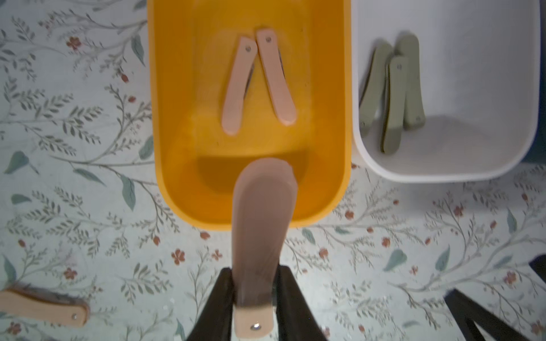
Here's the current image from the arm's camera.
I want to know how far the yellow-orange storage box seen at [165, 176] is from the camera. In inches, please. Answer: 6.2 in
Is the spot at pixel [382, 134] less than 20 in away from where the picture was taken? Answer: yes
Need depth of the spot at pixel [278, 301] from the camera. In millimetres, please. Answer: 77 mm
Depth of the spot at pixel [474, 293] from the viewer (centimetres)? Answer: 23.7 cm
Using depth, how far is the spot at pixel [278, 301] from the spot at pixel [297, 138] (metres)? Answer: 0.168 m
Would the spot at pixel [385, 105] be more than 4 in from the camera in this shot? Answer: yes
